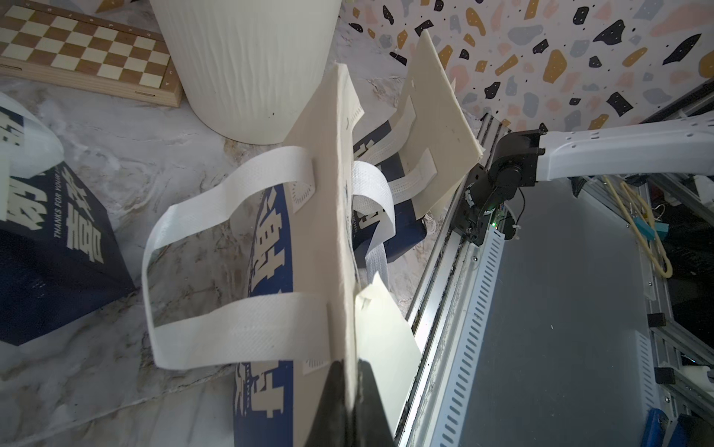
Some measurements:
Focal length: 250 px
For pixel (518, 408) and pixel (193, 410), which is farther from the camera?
pixel (518, 408)

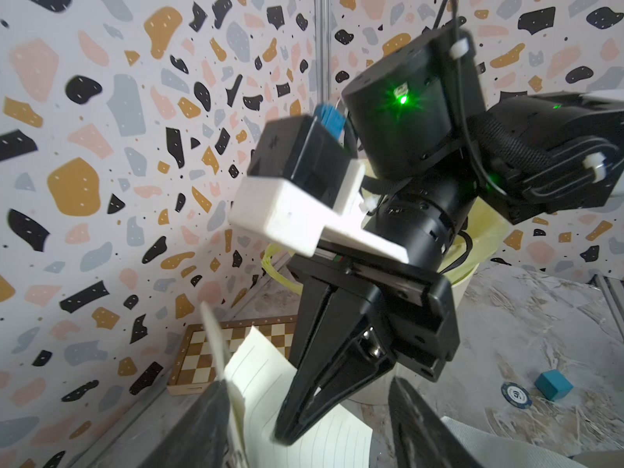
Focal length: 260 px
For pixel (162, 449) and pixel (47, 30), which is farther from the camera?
pixel (47, 30)

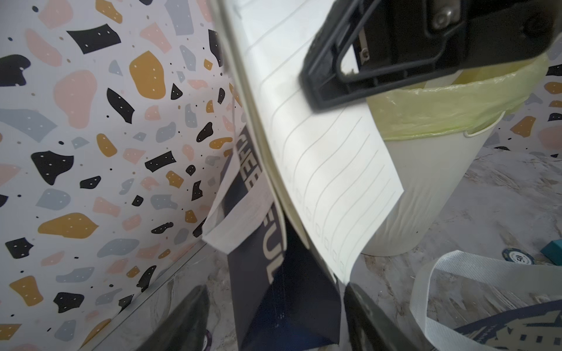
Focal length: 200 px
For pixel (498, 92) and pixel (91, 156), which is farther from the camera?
pixel (91, 156)

